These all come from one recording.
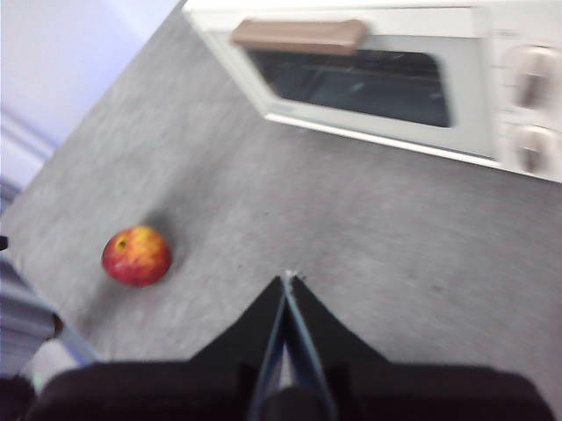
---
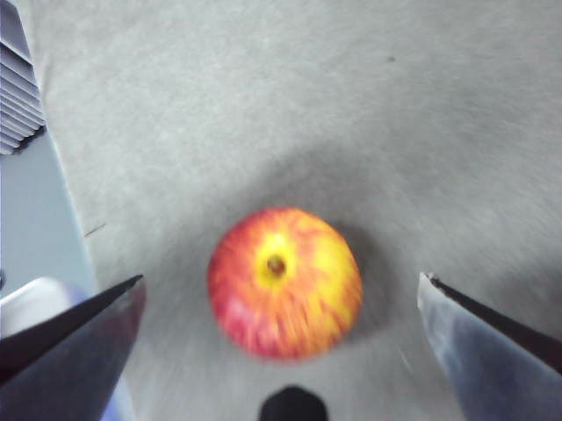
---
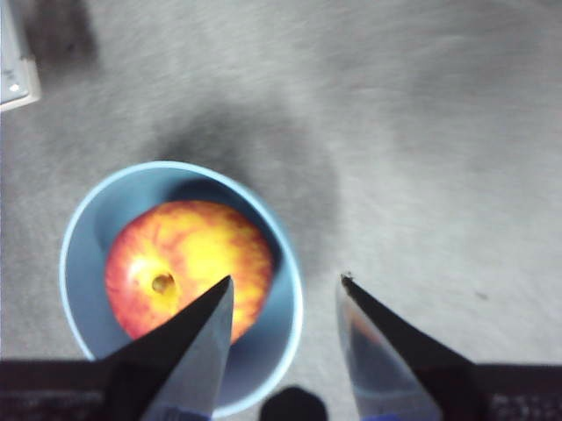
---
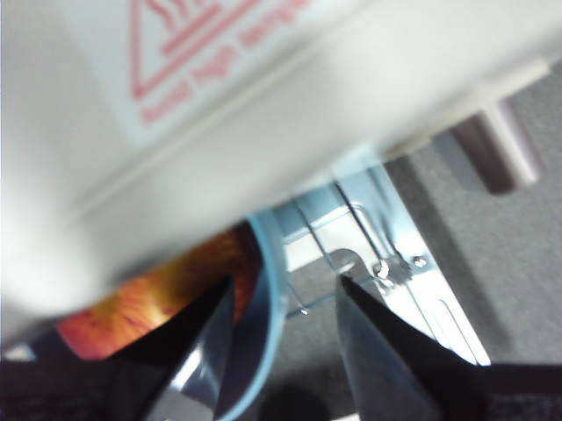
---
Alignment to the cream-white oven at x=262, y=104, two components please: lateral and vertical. That's 0.1 inches left and 2.7 inches up.
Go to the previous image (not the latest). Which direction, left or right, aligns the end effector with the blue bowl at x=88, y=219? Should be left.
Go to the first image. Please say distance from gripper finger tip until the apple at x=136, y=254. Approximately 15.1 inches.
